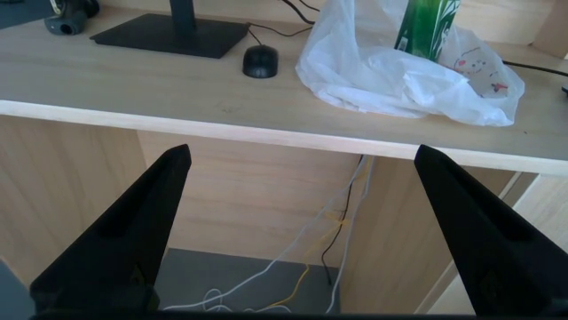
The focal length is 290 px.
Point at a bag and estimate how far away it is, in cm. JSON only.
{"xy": [390, 76], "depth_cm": 29.9}
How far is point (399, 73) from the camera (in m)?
0.287
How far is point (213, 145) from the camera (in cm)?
87.8
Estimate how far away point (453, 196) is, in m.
0.101
